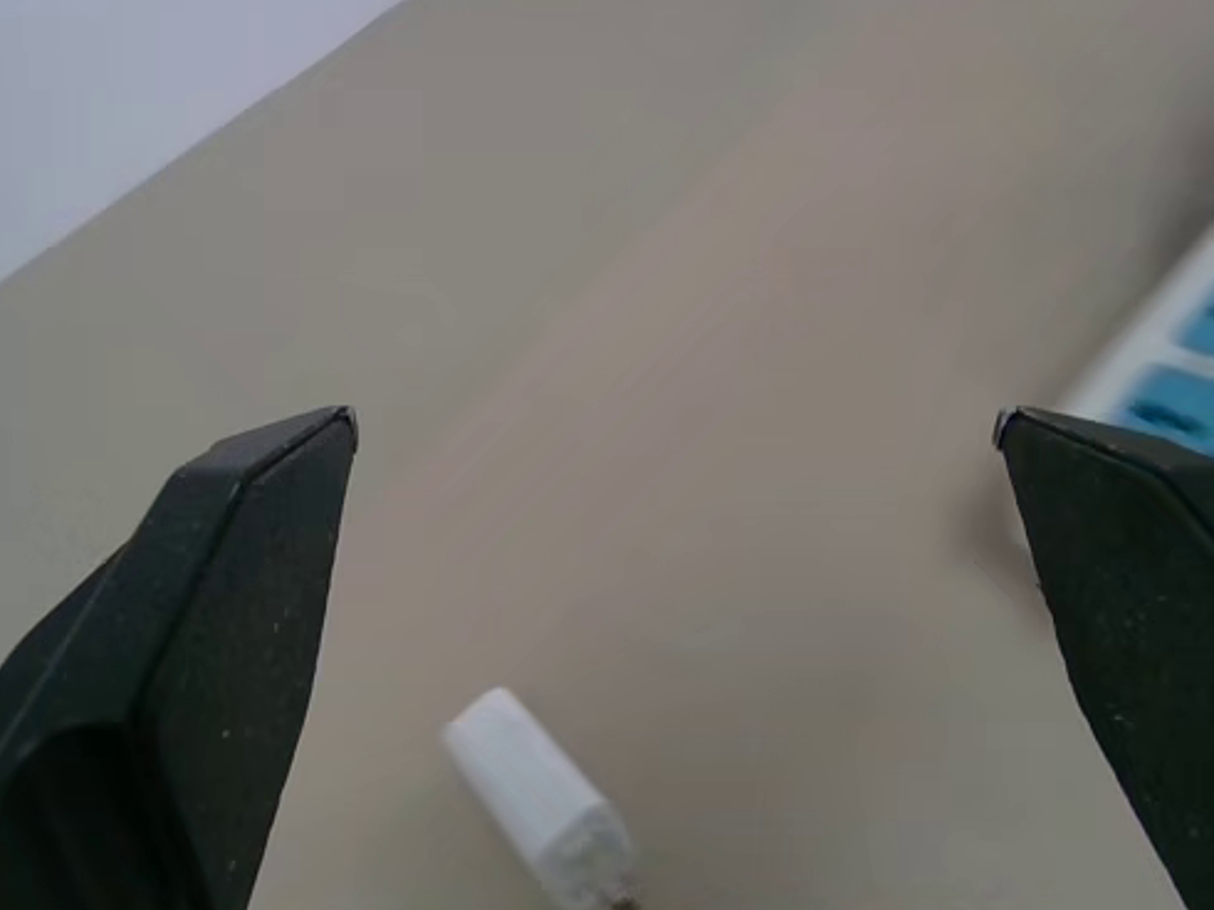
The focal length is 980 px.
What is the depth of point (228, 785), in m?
0.07
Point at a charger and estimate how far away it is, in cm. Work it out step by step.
Pixel: (532, 799)
Opposite edges: (510, 840), (589, 781)
Span in the image = sqrt((589 - 510)^2 + (840 - 781)^2) = 99 px
Actual span: about 2.4 cm
Distance = focal length * actual span / span in the image = 980 * 2.4 / 99 = 23.8 cm
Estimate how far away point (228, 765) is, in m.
0.07
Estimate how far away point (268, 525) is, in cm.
7.7
